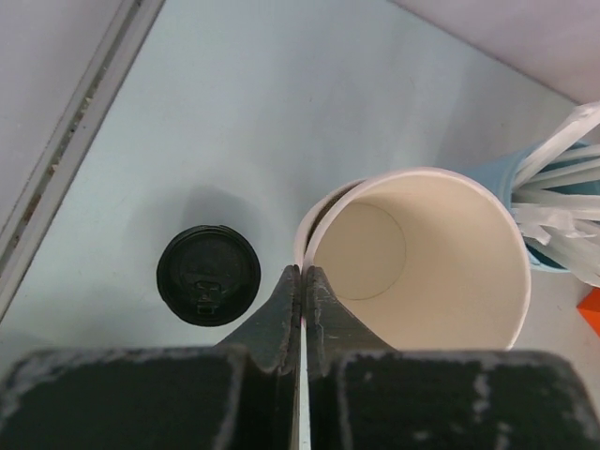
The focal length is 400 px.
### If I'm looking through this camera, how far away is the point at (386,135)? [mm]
451 millimeters.

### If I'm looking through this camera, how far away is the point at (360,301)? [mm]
223 millimeters.

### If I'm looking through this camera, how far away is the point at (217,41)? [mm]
430 millimeters.

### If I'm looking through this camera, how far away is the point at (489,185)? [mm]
324 millimeters.

